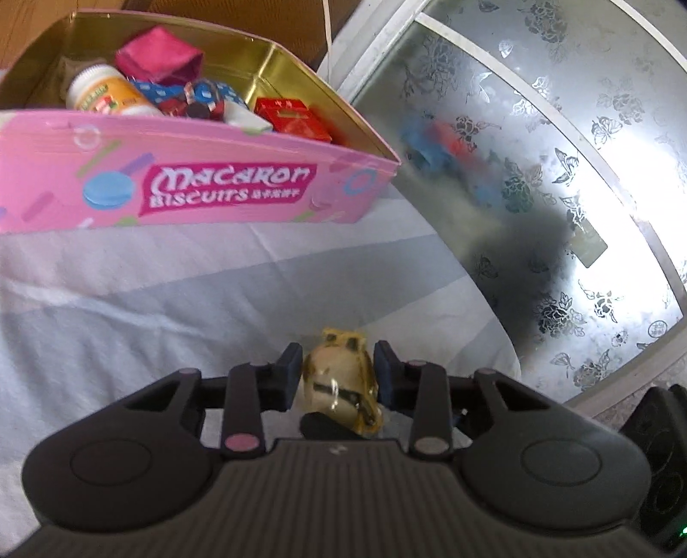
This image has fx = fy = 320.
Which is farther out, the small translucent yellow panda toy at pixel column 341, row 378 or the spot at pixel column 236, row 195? The spot at pixel column 236, row 195.
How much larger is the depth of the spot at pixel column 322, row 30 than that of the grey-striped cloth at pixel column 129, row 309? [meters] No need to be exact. 0.31 m.
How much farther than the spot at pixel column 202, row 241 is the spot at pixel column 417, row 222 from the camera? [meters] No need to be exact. 0.20 m.
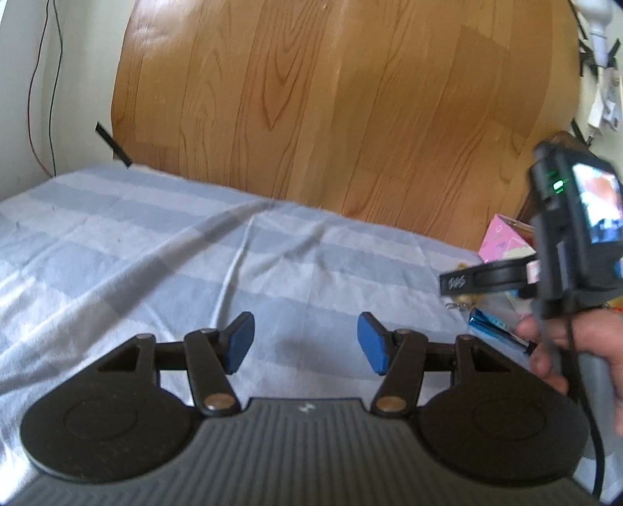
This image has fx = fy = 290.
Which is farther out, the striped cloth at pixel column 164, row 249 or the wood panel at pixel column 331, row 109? The wood panel.
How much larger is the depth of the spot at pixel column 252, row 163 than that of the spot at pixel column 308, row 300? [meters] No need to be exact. 0.18 m.
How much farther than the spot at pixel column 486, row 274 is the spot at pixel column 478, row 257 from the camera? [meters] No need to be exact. 0.23 m.
